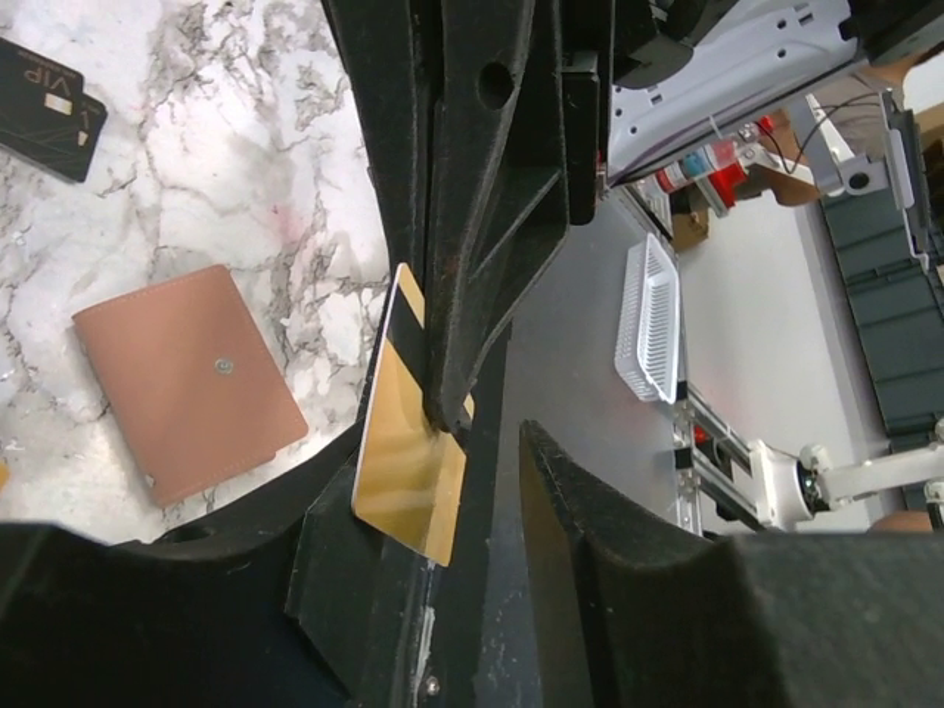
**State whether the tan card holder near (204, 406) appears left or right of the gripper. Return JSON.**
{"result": "left"}

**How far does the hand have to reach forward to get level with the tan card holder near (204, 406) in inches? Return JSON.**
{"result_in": 3.5}

